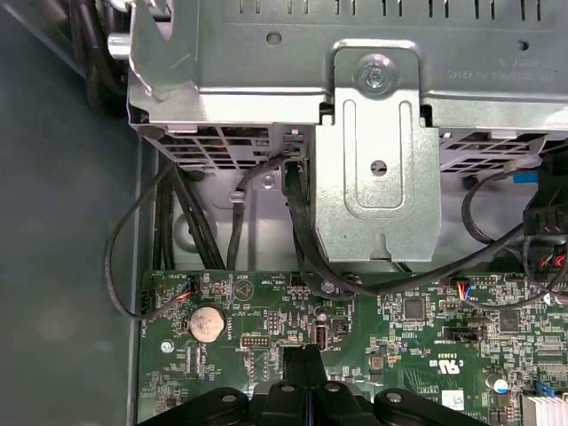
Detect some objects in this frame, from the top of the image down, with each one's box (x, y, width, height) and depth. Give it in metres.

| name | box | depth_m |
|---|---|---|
| black cable | [71, 0, 54, 95] | 0.112 |
| silver metal bracket | [311, 40, 130, 222] | 0.135 |
| metal screw | [364, 65, 22, 25] | 0.137 |
| black plastic connector | [524, 153, 44, 83] | 0.159 |
| black cable | [227, 155, 59, 116] | 0.189 |
| black cable | [285, 163, 238, 133] | 0.143 |
| black cable | [172, 168, 53, 102] | 0.219 |
| black cable | [462, 170, 72, 93] | 0.202 |
| metal screw | [263, 174, 12, 16] | 0.227 |
| black cable | [293, 232, 62, 70] | 0.209 |
| black cable | [464, 262, 104, 50] | 0.203 |
| green circuit board | [138, 272, 430, 154] | 0.209 |
| metal screw | [321, 281, 14, 13] | 0.209 |
| metal screw | [161, 340, 13, 13] | 0.205 |
| metal screw | [385, 392, 18, 12] | 0.102 |

